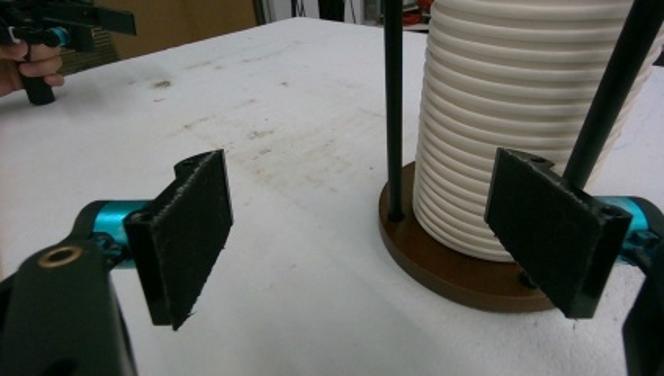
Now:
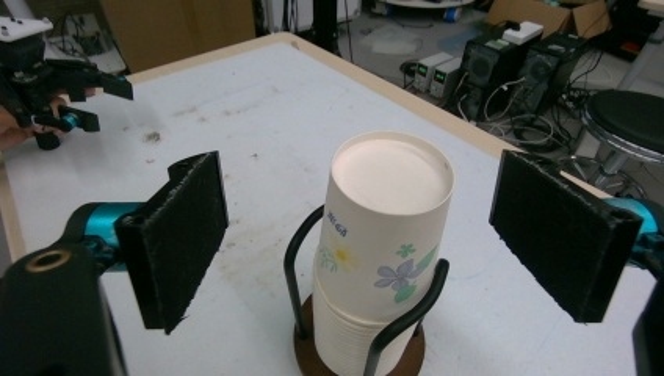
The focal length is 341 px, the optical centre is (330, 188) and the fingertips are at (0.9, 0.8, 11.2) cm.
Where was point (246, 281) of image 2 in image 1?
[292, 181]
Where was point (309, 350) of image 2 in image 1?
[410, 231]
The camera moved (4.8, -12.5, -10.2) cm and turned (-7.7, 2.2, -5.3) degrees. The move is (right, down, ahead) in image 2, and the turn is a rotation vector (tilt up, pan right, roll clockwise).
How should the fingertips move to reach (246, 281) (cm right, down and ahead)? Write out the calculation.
In image 1: (292, 181)
Lens distortion: small
Without the rotation = (292, 181) rotated by (7.7, -2.2, 5.3) degrees = (281, 130)
Shift in y = 130 - 281 = -151 px
Pixels from centre = 130 - 188 = -58 px
Depth = (focal length · move down - pixels from centre · move ahead) / shift = (341 · (-12.5) - (-58) · (-10.2)) / (-151) = (-4262.5 - 591.6) / (-151) = -4854.1 / (-151) = 32.1 cm
Right of the camera = (x - centre x) · depth / focal length = (246 - 330) · 32.1 / 341 = -7.9 cm
Down from the camera = (y - centre y) · depth / focal length = (281 - 188) · 32.1 / 341 = 8.8 cm
Offset = (right, down, depth) - fingertips = (-7.9, 8.8, 32.1) - (0.9, 0.8, 11.2) = (-8.8, 8.0, 20.9) cm
Between the fingers? no
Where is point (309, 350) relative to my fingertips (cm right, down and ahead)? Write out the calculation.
In image 1: (410, 231)
Lens distortion: small
Without the rotation = (410, 231) rotated by (7.7, -2.2, 5.3) degrees = (394, 191)
Shift in y = 191 - 350 = -159 px
Pixels from centre = 191 - 188 = 3 px
Depth = (focal length · move down - pixels from centre · move ahead) / shift = (341 · (-12.5) - 3 · (-10.2)) / (-159) = (-4262.5 - (-30.6)) / (-159) = -4231.9 / (-159) = 26.6 cm
Right of the camera = (x - centre x) · depth / focal length = (309 - 330) · 26.6 / 341 = -1.6 cm
Down from the camera = (y - centre y) · depth / focal length = (350 - 188) · 26.6 / 341 = 12.6 cm
Offset = (right, down, depth) - fingertips = (-1.6, 12.6, 26.6) - (0.9, 0.8, 11.2) = (-2.5, 11.8, 15.4) cm
Between the fingers? no
